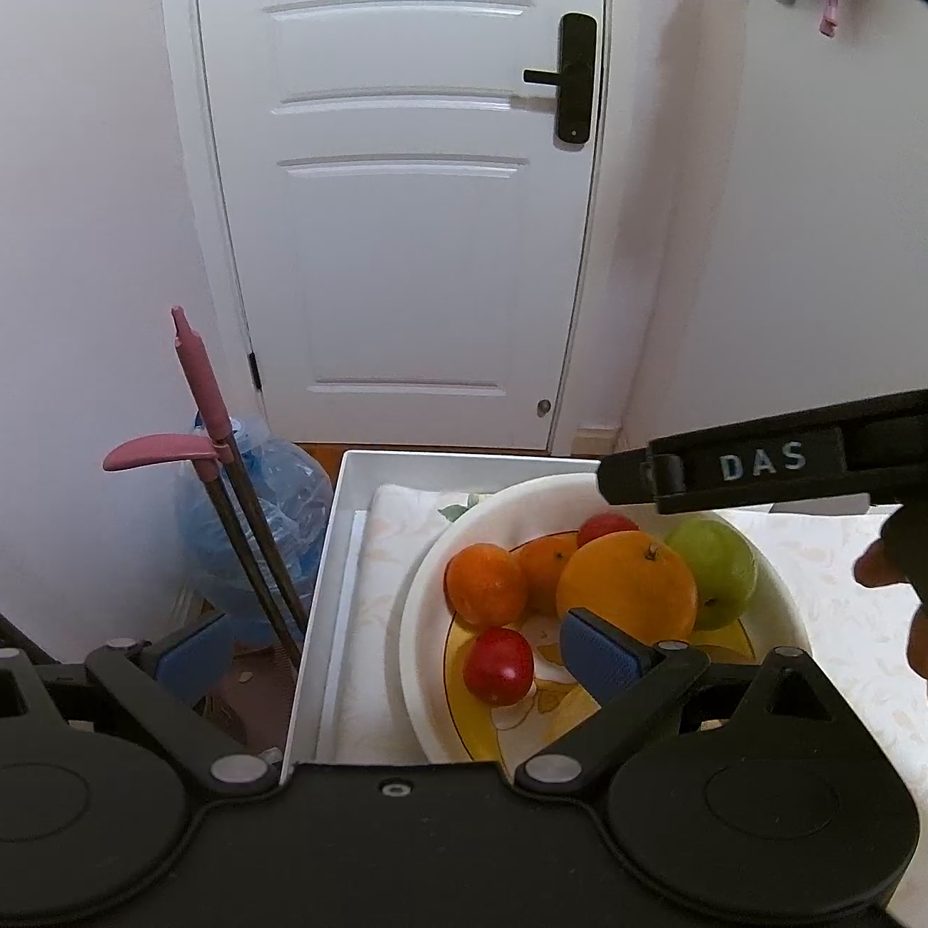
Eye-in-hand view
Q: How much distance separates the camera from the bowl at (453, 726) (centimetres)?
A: The bowl at (453, 726) is at a depth of 20.5 centimetres.
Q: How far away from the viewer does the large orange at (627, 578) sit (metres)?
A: In this image, the depth of the large orange at (627, 578) is roughly 0.184 metres.
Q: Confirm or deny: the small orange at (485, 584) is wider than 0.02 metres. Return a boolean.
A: true
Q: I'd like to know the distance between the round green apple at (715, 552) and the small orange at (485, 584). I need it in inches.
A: The estimated distance from the small orange at (485, 584) to the round green apple at (715, 552) is 4.3 inches.
